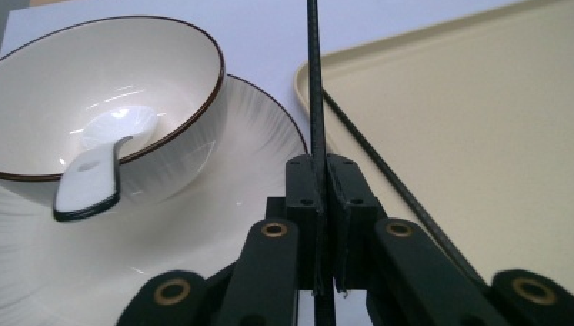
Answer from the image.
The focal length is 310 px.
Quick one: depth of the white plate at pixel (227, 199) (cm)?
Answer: 17.8 cm
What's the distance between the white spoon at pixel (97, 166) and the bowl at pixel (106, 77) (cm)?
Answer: 10.9 cm
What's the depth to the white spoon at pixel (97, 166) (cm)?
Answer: 9.6 cm
